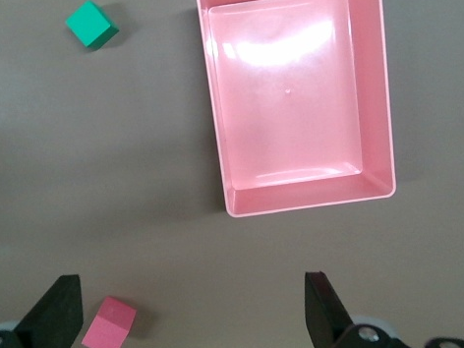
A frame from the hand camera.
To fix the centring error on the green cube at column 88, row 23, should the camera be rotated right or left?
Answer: left
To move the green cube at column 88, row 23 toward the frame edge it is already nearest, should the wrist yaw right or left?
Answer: right
